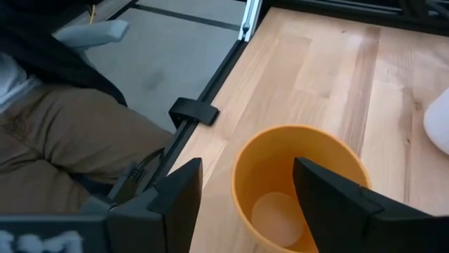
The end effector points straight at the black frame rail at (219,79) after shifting 0.8 inches left and 0.3 inches up.
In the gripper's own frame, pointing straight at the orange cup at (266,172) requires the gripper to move down.
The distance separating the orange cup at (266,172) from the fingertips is 3.5 inches.
